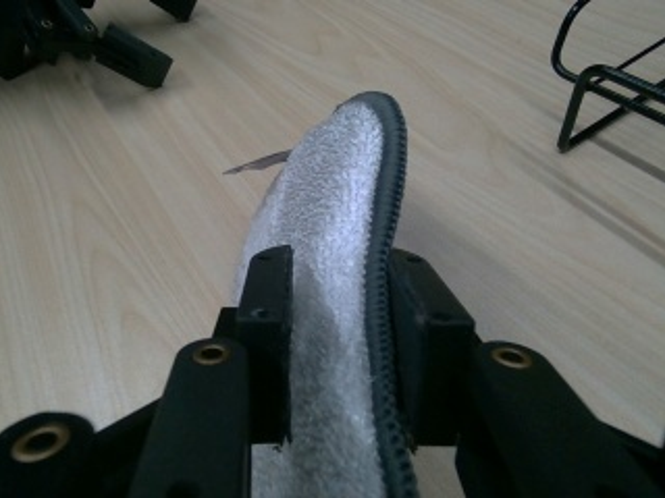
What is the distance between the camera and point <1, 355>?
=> 17.7 cm
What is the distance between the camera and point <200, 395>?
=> 6.0 cm
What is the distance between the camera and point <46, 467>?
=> 4.9 cm
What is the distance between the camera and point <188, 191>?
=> 22.1 cm
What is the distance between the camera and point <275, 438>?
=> 7.9 cm
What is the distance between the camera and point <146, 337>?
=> 17.6 cm
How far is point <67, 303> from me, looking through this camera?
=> 18.9 cm
